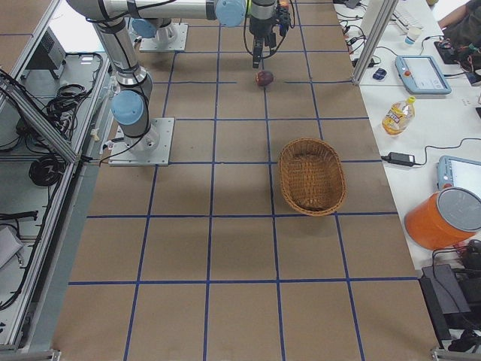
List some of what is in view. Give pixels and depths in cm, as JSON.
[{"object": "aluminium frame post", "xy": [385, 16], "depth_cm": 110.7}, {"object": "orange bucket with lid", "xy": [446, 218], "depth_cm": 92.0}, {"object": "black electronics box", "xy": [443, 293], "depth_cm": 91.8}, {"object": "yellow juice bottle", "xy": [397, 119], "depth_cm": 126.9}, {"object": "brown wicker basket", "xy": [313, 176], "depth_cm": 112.2}, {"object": "coiled black cable", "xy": [47, 171], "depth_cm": 199.7}]
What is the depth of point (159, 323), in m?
0.89
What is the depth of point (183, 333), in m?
0.87
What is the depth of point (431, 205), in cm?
96.6
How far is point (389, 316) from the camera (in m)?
0.89
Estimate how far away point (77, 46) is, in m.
2.80
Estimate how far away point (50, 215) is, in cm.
177.3
